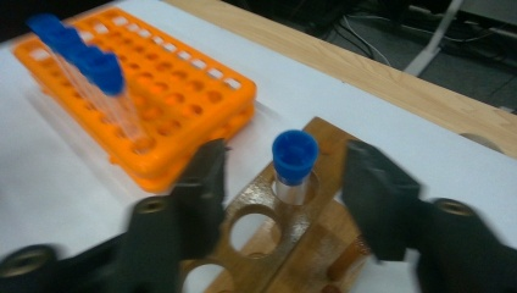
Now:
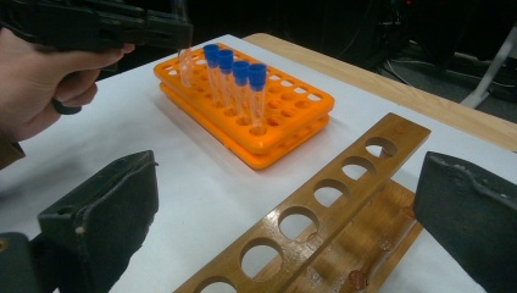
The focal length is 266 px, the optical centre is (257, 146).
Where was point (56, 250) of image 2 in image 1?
on the gripper
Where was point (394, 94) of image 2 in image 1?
[340, 66]
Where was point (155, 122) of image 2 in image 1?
[24, 127]
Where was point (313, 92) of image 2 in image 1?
[232, 75]
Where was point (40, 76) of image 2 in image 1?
out of view
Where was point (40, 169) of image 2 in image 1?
out of view
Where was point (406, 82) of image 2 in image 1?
[362, 40]
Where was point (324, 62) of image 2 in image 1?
[261, 27]
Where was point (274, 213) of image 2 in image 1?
out of view
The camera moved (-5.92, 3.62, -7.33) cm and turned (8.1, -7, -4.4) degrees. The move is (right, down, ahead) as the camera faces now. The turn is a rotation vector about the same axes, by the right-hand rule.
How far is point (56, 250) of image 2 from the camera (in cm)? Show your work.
Same point in image 1: it moves with the camera, so can't triangulate
Depth ≈ 5.7 cm
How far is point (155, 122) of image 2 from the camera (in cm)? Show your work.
Same point in image 1: (24, 127)
Lens distortion: small
With the camera's turn undone = (24, 127) rotated by (-8.1, 7, 4.4) degrees = (77, 150)
Parallax in x = 77 - 155 = -78 px
Pixels from centre = 77 - 257 = -180 px
Depth = (focal length × move right - pixels from centre × move ahead) / parallax = (266 × (-5.92) - (-180) × (-7.33)) / (-78) = (-1574.72 - 1319.4) / (-78) = -2894.12 / (-78) = 37.1 cm
